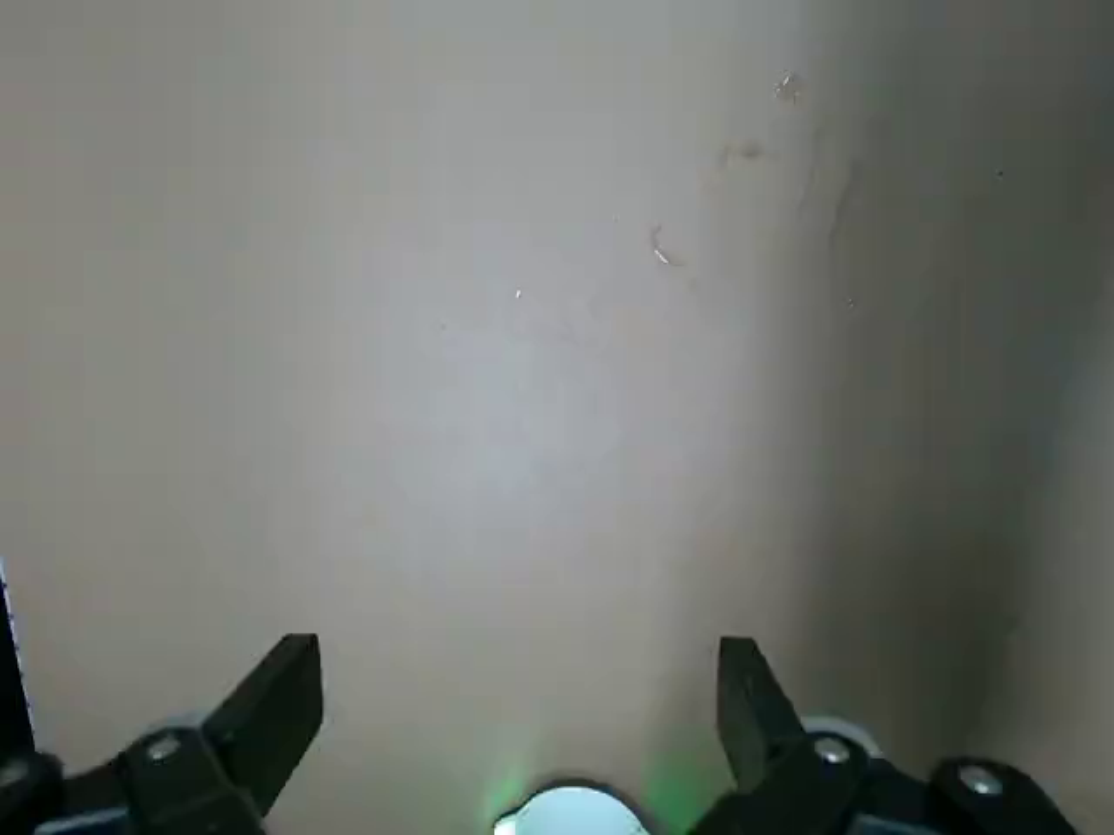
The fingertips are 45.9 cm off the tabletop.
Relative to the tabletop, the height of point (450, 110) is 0.0 cm.
